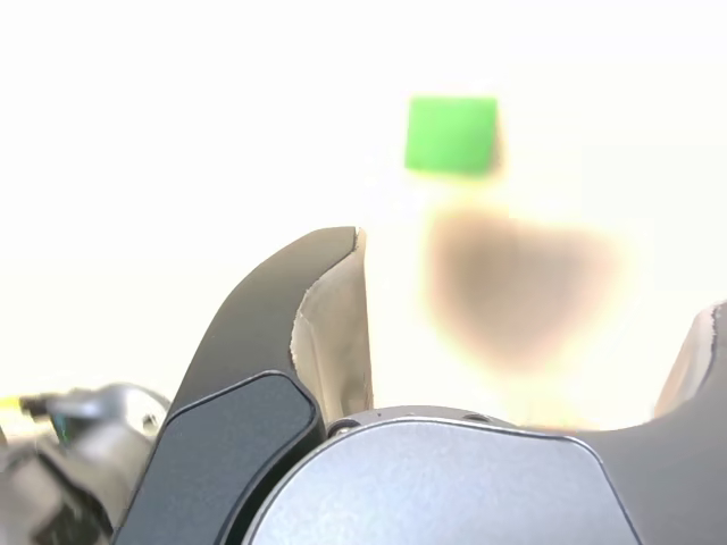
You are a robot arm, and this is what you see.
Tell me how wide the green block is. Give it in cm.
4 cm
